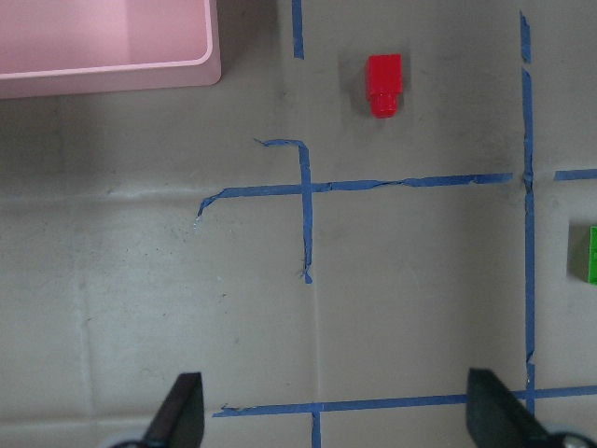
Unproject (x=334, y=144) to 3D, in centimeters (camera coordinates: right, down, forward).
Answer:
(3.2, -8.1, 45.4)

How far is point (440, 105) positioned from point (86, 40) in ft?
1.223

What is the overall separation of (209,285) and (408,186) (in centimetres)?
23.7

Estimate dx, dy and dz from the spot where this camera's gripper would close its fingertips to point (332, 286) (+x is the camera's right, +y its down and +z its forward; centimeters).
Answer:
(2.0, 1.0, 30.6)

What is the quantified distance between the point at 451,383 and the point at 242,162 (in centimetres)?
33.2

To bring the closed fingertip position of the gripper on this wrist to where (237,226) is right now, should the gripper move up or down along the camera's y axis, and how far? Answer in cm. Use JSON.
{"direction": "up", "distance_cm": 5.4}

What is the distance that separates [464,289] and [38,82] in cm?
45.8

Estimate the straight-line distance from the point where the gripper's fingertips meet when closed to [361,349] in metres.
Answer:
0.326

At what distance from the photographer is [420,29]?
44.7 cm

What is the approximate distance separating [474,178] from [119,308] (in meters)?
0.404

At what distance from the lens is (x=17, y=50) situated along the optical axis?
44.0 cm

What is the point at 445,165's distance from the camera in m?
0.458

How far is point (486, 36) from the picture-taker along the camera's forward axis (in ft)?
1.472

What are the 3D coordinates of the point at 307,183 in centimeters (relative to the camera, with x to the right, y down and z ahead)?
(0.3, -4.0, 45.7)

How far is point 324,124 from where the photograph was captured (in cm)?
45.3

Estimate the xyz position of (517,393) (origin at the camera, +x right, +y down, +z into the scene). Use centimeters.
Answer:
(23.7, 19.2, 47.8)

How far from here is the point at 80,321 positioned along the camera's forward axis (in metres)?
0.463

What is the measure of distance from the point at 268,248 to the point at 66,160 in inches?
9.05

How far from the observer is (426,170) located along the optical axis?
1.504ft

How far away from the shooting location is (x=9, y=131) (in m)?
0.447

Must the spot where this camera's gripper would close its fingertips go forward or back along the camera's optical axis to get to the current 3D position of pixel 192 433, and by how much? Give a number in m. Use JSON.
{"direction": "back", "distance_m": 0.027}

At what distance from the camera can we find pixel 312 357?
0.471 meters
